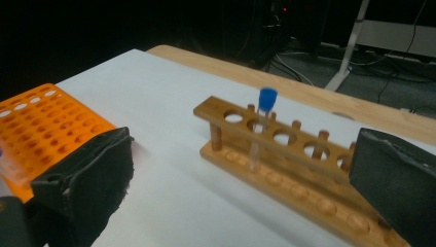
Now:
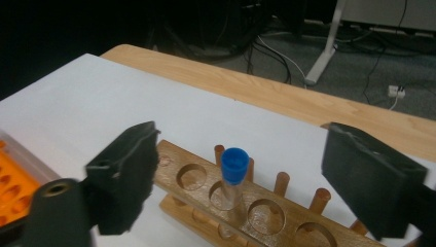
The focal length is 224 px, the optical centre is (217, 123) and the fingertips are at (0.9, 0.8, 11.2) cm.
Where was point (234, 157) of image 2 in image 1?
[268, 92]
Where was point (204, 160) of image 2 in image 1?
[241, 108]
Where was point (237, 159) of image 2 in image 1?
[270, 94]
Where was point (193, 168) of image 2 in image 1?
[234, 112]
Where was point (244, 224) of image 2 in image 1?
[269, 140]
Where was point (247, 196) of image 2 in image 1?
[272, 126]
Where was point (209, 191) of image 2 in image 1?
[246, 123]
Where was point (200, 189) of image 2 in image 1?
[239, 122]
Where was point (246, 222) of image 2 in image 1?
[271, 139]
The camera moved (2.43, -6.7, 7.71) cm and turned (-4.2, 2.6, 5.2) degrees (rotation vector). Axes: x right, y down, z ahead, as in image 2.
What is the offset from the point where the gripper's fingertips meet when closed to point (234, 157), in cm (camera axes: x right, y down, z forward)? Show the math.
Match in image 1: (268, 92)
Lens distortion: small
Corrected for the turn = (268, 92) rotated by (4.2, -2.6, -5.2) degrees = (254, 71)
Disparity in y = 71 - 157 = -86 px
Pixels from centre = 71 - 123 = -52 px
Depth = (focal length * move down - pixels from centre * move ahead) / disparity = (224 * (-6.7) - (-52) * 7.71) / (-86) = (-1500.8 - (-400.92)) / (-86) = -1099.88 / (-86) = 12.8 cm
Right of the camera = (x - centre x) * depth / focal length = (234 - 217) * 12.8 / 224 = 1.0 cm
Down from the camera = (y - centre y) * depth / focal length = (157 - 123) * 12.8 / 224 = 1.9 cm
Offset = (right, down, depth) - fingertips = (1.0, 1.9, 12.8) - (0.9, 0.8, 11.2) = (0.1, 1.1, 1.6) cm
Is that point where the fingertips would close? maybe
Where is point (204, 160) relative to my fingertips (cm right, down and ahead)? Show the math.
Match in image 1: (241, 108)
Lens distortion: small
Corrected for the turn = (241, 108) rotated by (4.2, -2.6, -5.2) degrees = (229, 90)
Disparity in y = 90 - 160 = -70 px
Pixels from centre = 90 - 123 = -33 px
Depth = (focal length * move down - pixels from centre * move ahead) / disparity = (224 * (-6.7) - (-33) * 7.71) / (-70) = (-1500.8 - (-254.43)) / (-70) = -1246.37 / (-70) = 17.8 cm
Right of the camera = (x - centre x) * depth / focal length = (204 - 217) * 17.8 / 224 = -1.0 cm
Down from the camera = (y - centre y) * depth / focal length = (160 - 123) * 17.8 / 224 = 2.9 cm
Offset = (right, down, depth) - fingertips = (-1.0, 2.9, 17.8) - (0.9, 0.8, 11.2) = (-1.9, 2.1, 6.6) cm
Is that point where the fingertips would close? no
